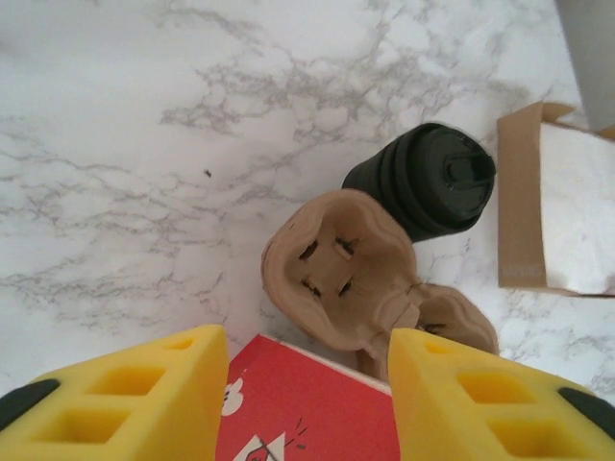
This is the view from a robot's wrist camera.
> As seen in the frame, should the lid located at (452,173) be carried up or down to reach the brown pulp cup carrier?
down
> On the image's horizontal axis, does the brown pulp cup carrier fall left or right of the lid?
left
